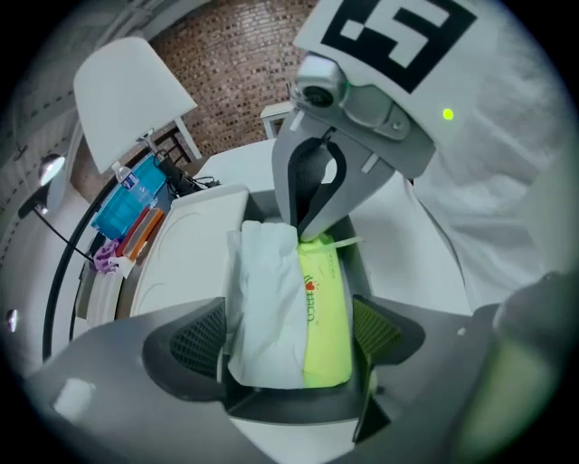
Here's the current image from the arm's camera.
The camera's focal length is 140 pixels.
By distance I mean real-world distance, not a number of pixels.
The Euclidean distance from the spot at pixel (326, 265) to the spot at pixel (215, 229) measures 13 centimetres.
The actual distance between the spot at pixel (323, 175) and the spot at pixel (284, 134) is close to 6 centimetres.
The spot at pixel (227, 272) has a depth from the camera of 12 centimetres.
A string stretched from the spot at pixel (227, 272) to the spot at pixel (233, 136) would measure 227 centimetres.
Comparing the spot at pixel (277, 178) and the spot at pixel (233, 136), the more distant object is the spot at pixel (233, 136).
